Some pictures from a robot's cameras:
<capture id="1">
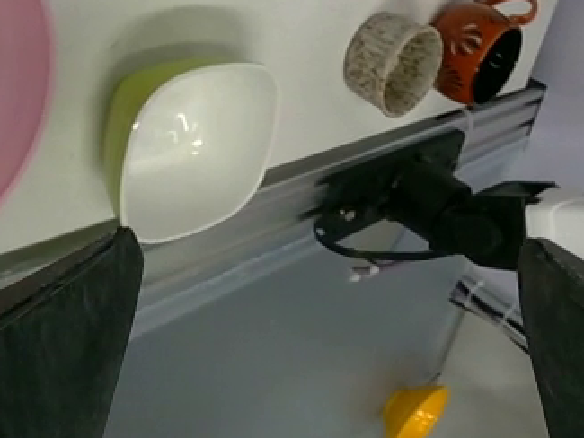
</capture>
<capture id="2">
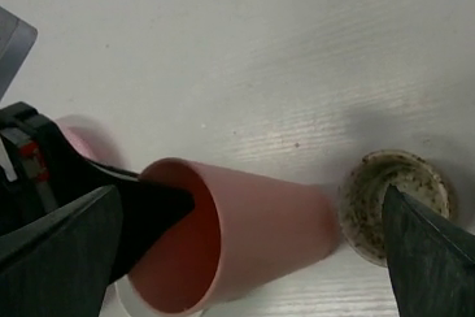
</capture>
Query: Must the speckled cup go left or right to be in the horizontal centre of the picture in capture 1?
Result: Left
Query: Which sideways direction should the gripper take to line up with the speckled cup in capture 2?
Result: Right
